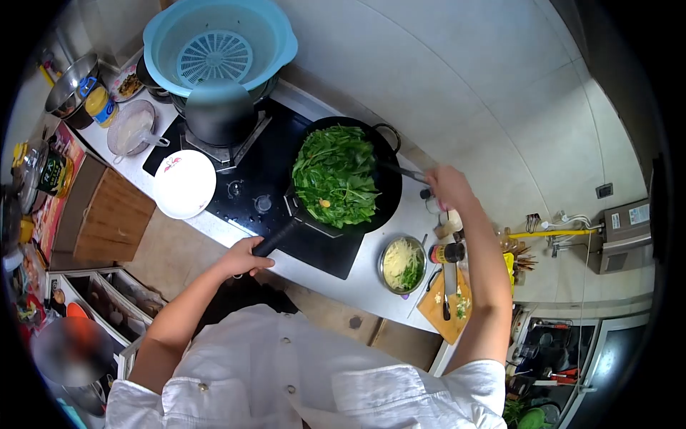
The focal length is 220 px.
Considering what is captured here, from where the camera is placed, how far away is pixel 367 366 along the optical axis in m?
0.212

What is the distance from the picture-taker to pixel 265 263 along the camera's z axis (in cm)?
41.0

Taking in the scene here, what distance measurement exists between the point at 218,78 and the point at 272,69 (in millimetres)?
145

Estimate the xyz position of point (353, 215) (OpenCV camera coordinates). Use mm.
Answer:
(56, 17, 591)

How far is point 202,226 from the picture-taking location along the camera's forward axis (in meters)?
0.545

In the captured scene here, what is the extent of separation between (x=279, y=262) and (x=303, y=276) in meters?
0.086

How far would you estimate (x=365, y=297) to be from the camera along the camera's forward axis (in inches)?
27.18

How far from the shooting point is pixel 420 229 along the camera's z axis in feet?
2.744

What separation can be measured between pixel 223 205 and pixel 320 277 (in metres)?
0.362

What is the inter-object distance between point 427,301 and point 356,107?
30.54 inches

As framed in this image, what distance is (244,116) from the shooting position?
482 millimetres

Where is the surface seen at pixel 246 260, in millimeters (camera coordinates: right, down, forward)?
(-163, 96, 381)

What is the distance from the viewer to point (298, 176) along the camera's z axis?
1.818 feet

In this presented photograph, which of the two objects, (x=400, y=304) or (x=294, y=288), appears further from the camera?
(x=294, y=288)

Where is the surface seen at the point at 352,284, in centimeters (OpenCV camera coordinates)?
(6.2, 24.0, 67.5)

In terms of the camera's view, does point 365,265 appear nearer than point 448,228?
Yes

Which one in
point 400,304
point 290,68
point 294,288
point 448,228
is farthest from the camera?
point 294,288

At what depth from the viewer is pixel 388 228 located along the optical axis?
775 millimetres

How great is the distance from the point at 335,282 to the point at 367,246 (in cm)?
16.0

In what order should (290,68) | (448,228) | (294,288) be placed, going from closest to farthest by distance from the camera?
1. (290,68)
2. (448,228)
3. (294,288)

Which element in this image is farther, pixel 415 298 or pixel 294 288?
pixel 294 288

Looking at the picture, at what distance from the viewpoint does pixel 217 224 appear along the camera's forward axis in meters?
0.561

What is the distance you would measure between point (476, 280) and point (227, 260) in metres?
0.446
